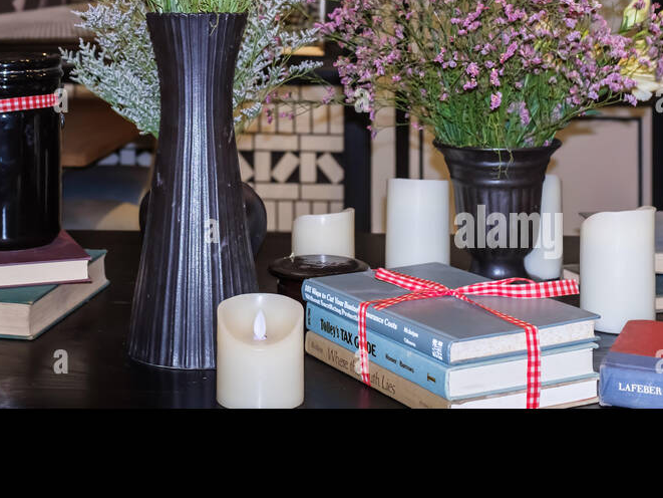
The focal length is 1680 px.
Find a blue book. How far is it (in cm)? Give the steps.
Pixel: (448, 314)
Endpoints: (303, 293), (592, 335)
Size in pixels = sqrt((592 - 303)**2 + (335 - 293)**2) = 292 px
Actual size ~ 24.0 cm
Depth = focal length * actual size / size in pixels = 1680 * 24.0 / 292 = 138.1 cm
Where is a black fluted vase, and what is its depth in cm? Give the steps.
Pixel: (192, 195)
Endpoints: (182, 367), (205, 12)
Size in pixels = sqrt((205 - 182)**2 + (367 - 12)**2) = 356 px
Actual size ~ 31.0 cm
Depth = focal length * actual size / size in pixels = 1680 * 31.0 / 356 = 146.3 cm
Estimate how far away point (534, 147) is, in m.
1.606
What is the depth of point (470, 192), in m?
1.614
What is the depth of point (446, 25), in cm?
161.6
